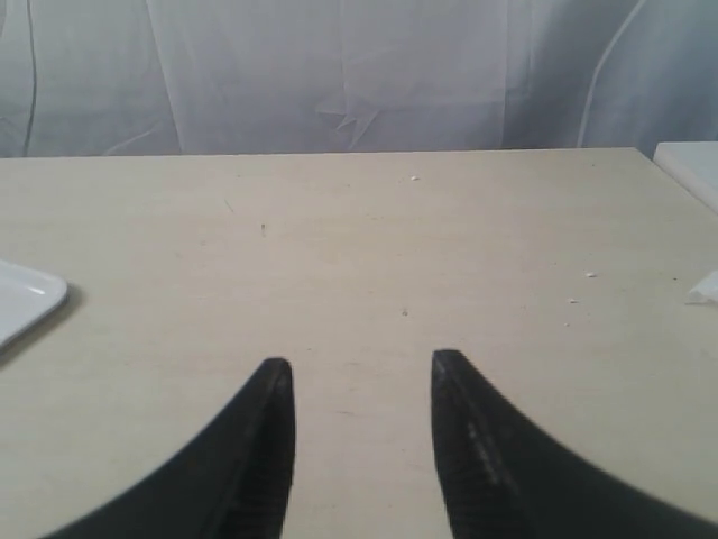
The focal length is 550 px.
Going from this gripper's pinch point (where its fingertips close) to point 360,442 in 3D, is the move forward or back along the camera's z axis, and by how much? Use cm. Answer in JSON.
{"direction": "forward", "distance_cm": 20.4}

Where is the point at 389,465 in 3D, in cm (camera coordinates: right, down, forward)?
(1.8, 12.3, 31.2)

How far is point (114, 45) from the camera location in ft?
2.505

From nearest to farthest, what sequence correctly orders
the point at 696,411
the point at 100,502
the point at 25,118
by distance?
the point at 100,502 → the point at 696,411 → the point at 25,118

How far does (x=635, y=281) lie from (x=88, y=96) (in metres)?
0.754

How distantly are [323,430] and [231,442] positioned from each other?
26.2 cm

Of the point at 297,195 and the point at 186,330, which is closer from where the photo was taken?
the point at 186,330

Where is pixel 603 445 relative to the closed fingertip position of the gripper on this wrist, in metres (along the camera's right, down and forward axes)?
(0.140, 0.082, 0.203)

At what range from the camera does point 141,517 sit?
6.5 centimetres

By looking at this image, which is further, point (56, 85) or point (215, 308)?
point (56, 85)

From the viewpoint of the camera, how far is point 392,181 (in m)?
0.624

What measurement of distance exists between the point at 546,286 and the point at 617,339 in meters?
0.071

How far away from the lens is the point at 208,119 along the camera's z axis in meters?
0.817

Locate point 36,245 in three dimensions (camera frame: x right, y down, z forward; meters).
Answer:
(-0.295, 0.000, 0.513)

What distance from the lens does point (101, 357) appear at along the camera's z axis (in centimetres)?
38.5

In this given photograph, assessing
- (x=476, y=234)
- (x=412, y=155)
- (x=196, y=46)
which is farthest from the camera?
(x=196, y=46)

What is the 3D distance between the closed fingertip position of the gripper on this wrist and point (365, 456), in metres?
0.215

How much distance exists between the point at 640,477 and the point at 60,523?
30.8 cm

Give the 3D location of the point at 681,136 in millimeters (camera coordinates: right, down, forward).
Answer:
(467, -158, 804)

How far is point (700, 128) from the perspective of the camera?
2.613 feet

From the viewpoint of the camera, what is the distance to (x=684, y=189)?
1.984 feet

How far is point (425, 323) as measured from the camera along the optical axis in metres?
0.413

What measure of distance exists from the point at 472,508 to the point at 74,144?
0.917 m

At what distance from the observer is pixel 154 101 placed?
0.807m

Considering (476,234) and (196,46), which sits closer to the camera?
(476,234)

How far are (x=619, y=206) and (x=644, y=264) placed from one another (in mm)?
110

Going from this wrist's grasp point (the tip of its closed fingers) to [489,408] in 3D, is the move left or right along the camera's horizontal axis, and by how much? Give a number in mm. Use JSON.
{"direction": "right", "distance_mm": 20}
